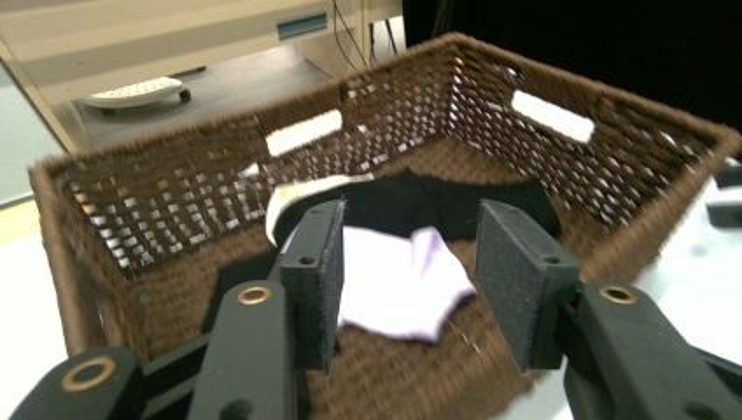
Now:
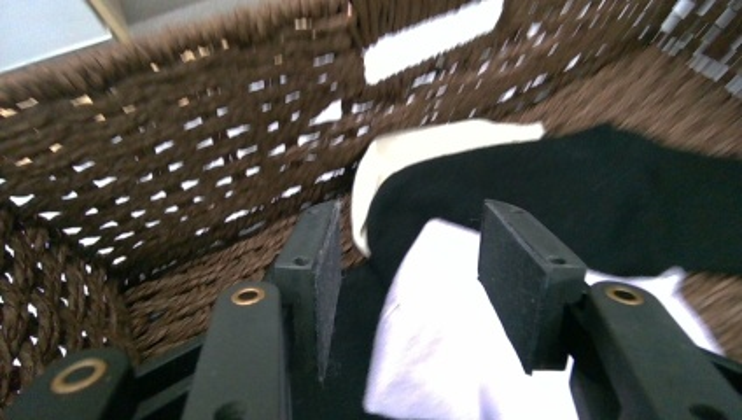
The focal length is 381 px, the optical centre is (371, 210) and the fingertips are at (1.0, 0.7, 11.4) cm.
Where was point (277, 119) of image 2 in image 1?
[221, 171]
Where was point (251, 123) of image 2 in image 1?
[207, 172]
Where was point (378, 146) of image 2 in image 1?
[281, 191]
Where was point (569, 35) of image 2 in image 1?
[385, 130]
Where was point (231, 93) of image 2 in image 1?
[198, 156]
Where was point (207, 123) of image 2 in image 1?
[185, 170]
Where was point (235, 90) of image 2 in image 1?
[200, 154]
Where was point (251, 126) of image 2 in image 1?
[207, 174]
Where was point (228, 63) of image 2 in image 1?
[198, 141]
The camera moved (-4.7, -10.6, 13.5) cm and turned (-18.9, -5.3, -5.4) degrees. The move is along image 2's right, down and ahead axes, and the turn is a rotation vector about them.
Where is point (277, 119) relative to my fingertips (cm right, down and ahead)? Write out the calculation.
Match in image 1: (221, 171)
Lens distortion: small
Without the rotation = (221, 171) rotated by (18.9, 5.3, 5.4) degrees = (259, 24)
Disparity in y = 24 - 119 = -95 px
Pixels from centre = 24 - 210 = -186 px
Depth = (focal length * move down - pixels from centre * move ahead) / disparity = (381 * (-10.6) - (-186) * 13.5) / (-95) = (-4038.6 - (-2511)) / (-95) = -1527.6 / (-95) = 16.1 cm
Right of the camera = (x - centre x) * depth / focal length = (277 - 371) * 16.1 / 381 = -4.0 cm
Down from the camera = (y - centre y) * depth / focal length = (119 - 210) * 16.1 / 381 = -3.8 cm
Offset = (right, down, depth) - fingertips = (-4.0, -3.8, 16.1) - (1.0, 0.7, 11.4) = (-5.0, -4.5, 4.7) cm
Would closing now pinch that exact spot? no
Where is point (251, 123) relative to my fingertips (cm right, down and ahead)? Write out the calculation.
Match in image 1: (207, 172)
Lens distortion: small
Without the rotation = (207, 172) rotated by (18.9, 5.3, 5.4) degrees = (244, 24)
Disparity in y = 24 - 123 = -99 px
Pixels from centre = 24 - 210 = -186 px
Depth = (focal length * move down - pixels from centre * move ahead) / disparity = (381 * (-10.6) - (-186) * 13.5) / (-99) = (-4038.6 - (-2511)) / (-99) = -1527.6 / (-99) = 15.4 cm
Right of the camera = (x - centre x) * depth / focal length = (251 - 371) * 15.4 / 381 = -4.9 cm
Down from the camera = (y - centre y) * depth / focal length = (123 - 210) * 15.4 / 381 = -3.5 cm
Offset = (right, down, depth) - fingertips = (-4.9, -3.5, 15.4) - (1.0, 0.7, 11.4) = (-5.9, -4.2, 4.0) cm
Would closing now pinch that exact spot? no
